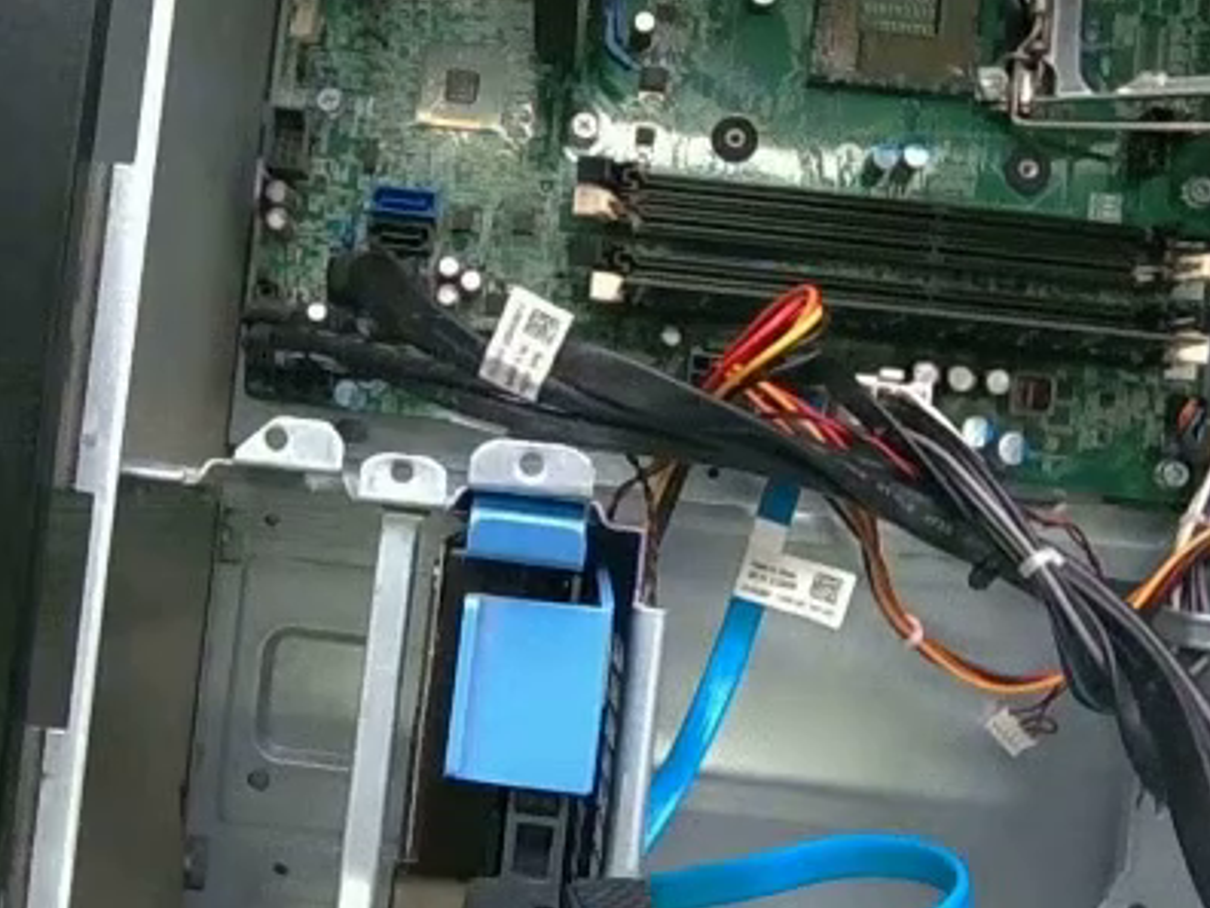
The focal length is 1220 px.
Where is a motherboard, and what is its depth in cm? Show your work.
Pixel: (667, 4)
Edge pixels: (281, 15), (1192, 111)
Size in pixels = sqrt((1192 - 281)^2 + (111 - 15)^2) = 916 px
Physical size ≈ 22.8 cm
Depth = focal length * physical size / size in pixels = 1220 * 22.8 / 916 = 30.4 cm
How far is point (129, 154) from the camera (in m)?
0.162
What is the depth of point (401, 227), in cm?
30.5
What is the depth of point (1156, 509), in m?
0.309
